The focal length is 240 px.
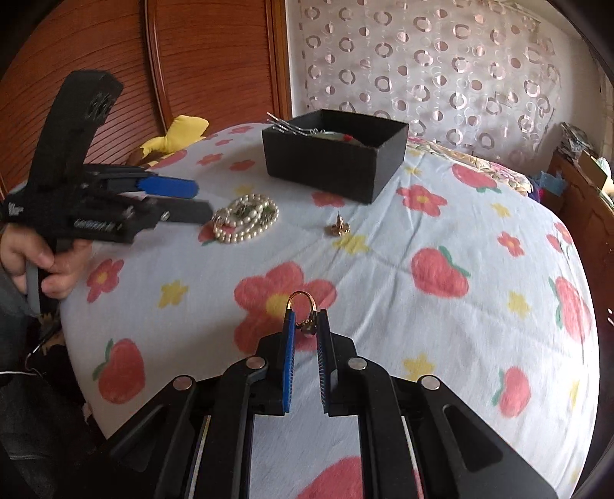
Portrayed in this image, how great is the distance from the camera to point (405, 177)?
0.828ft

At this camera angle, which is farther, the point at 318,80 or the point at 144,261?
the point at 318,80

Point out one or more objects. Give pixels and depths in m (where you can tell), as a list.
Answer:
- black open box [334, 153]: 0.195 m
- gold ring [302, 307]
- yellow plush toy [177, 134]: 0.576 m
- small gold charm [338, 228]: 0.186 m
- wooden headboard [191, 57]

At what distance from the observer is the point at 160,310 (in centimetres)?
14.4

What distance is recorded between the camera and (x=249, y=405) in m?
0.061

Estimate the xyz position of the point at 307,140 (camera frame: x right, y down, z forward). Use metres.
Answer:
(0.001, -0.110, 0.200)

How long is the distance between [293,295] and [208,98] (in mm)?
1053

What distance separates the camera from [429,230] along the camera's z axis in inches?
7.35

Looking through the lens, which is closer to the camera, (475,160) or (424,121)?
(475,160)

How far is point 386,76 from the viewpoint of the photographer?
4.717ft

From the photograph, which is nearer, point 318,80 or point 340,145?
point 340,145

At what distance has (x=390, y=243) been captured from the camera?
178mm

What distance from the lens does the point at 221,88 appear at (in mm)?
815

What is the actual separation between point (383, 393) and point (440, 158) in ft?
1.171

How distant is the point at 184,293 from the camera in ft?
0.505

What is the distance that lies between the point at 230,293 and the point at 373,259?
10.4cm

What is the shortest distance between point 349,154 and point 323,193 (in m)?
0.053

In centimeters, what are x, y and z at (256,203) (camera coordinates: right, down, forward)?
(-4.6, -5.3, 21.6)
